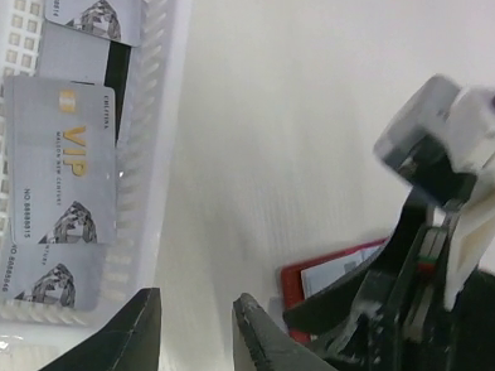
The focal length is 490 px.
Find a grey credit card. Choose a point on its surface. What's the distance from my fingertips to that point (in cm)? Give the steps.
Where the fingertips would meet: pixel (193, 305), depth ≈ 14.9 cm
Grey credit card: pixel (62, 158), depth ≈ 25.8 cm
Forward = object depth − fingertip depth = 25.8 − 14.9 = 10.9 cm
Right of the fingertips ≈ -6.8 cm
Down from the fingertips ≈ -6.3 cm
Straight-line distance = √(forward² + right² + down²) = √(10.9² + (-6.8)² + (-6.3)²) = 14.3 cm
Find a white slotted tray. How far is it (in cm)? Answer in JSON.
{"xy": [0, 4], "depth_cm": 25.0}
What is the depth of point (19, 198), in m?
0.249
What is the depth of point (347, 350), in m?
0.207
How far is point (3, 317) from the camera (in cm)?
22.9
